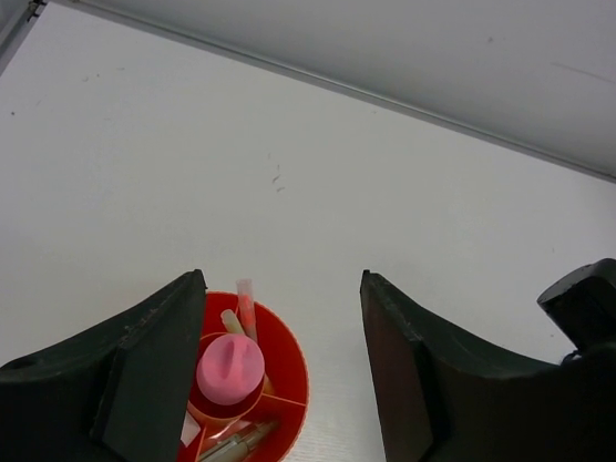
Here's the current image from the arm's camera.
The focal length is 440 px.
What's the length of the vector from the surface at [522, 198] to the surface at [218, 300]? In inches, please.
22.8 in
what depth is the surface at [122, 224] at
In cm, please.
46.2 cm
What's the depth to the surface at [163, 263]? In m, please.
0.456 m
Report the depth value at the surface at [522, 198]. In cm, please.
73.1 cm
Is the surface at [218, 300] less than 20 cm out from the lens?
no
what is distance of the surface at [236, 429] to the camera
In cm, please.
36.2 cm
